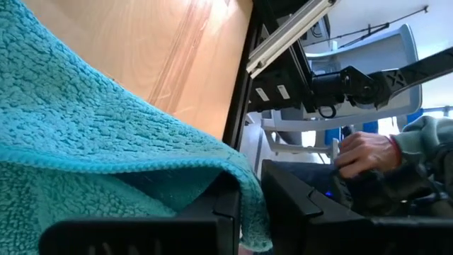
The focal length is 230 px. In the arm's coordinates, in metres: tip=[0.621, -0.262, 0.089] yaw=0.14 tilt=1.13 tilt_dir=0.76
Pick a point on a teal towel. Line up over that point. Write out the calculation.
Teal towel: at (83, 134)
Spot straight below the gripper: (138, 171)
Gap right in the image ≈ -0.052 m
Gap up in the image ≈ 0.013 m
Image right, in the arm's axes = (cos(yaw), sin(yaw)) = (cos(0.14), sin(0.14)) = (0.990, 0.140)
Image up, in the arm's axes = (-sin(yaw), cos(yaw)) = (-0.140, 0.990)
Move = gap right * image right + gap up * image up = -0.052 * (0.990, 0.140) + 0.013 * (-0.140, 0.990) = (-0.053, 0.006) m
New position = tip + move = (0.621, -0.262) + (-0.053, 0.006) = (0.568, -0.256) m
Length of the move = sqrt((-0.053)^2 + 0.006^2) = 0.053 m
Already lined up (within 0.02 m)? 0.053 >= 0.02, so no
